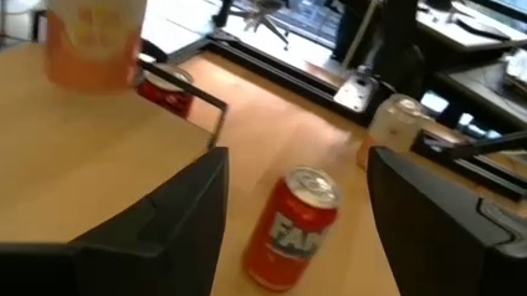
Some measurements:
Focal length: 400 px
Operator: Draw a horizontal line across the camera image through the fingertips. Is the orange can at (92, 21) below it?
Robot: no
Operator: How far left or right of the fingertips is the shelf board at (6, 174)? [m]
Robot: 0.162 metres to the left
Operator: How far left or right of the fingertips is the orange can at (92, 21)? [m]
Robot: 0.115 metres to the left
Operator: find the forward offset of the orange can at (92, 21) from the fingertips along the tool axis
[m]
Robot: 0.153 metres
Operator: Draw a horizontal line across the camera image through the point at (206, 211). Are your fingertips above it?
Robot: yes
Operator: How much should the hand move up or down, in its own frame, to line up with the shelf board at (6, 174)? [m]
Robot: 0.073 metres down
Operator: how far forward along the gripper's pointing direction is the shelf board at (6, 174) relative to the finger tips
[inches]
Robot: 4.4 inches
